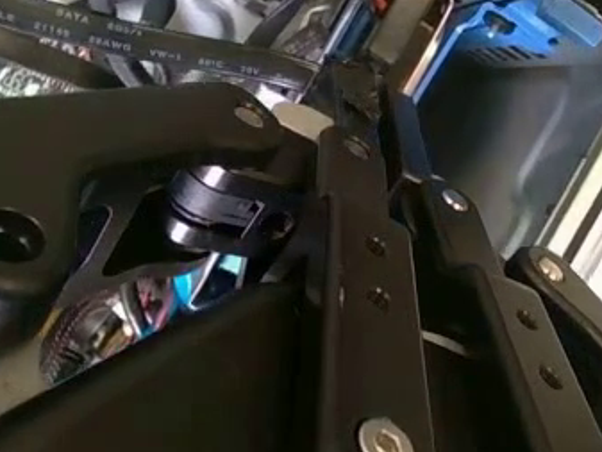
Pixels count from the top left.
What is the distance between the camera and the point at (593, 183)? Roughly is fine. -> 17 cm
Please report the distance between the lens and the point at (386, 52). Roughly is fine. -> 17 cm
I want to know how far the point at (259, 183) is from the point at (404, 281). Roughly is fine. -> 3 cm
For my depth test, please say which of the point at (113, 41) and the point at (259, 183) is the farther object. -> the point at (113, 41)
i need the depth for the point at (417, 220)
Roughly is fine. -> 12 cm
